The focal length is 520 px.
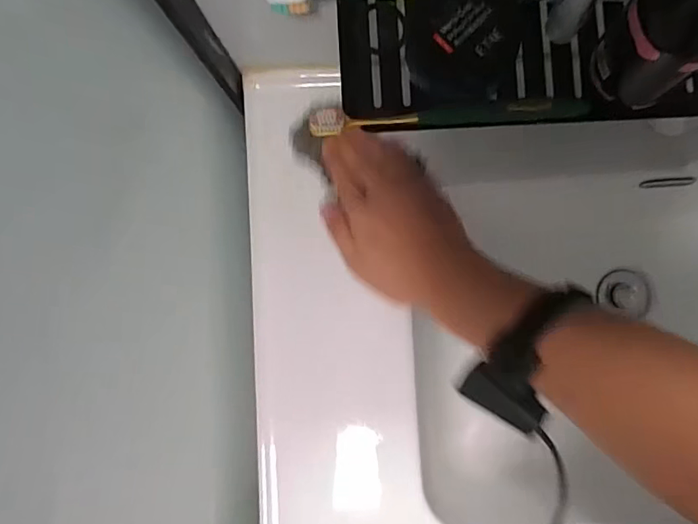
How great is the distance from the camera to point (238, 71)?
50.0 cm

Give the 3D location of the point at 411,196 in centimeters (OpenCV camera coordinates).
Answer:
(5.3, -5.4, 43.1)

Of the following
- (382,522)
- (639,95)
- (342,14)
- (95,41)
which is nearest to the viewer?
(639,95)

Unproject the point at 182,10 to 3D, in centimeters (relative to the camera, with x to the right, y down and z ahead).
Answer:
(-11.2, -17.3, 38.1)

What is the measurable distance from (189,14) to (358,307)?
0.861ft

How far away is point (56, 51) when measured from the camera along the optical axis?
0.394 m

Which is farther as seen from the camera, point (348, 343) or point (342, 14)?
point (348, 343)

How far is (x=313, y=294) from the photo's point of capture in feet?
1.573

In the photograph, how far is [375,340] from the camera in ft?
1.556

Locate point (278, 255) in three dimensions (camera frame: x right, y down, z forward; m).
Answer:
(-0.062, -0.006, 0.482)

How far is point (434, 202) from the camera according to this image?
0.429m

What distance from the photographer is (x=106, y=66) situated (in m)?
0.421

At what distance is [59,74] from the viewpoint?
1.313 ft

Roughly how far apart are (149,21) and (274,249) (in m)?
0.201

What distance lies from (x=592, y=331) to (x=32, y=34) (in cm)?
41.5

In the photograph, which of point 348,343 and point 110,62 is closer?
point 110,62

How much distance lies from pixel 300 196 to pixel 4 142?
213 mm

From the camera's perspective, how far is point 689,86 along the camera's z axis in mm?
340

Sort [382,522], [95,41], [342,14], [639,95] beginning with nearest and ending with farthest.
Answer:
[639,95], [342,14], [95,41], [382,522]

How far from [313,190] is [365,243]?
3.63 inches

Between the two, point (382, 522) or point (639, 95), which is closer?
point (639, 95)

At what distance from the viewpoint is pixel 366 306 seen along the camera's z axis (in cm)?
47.3
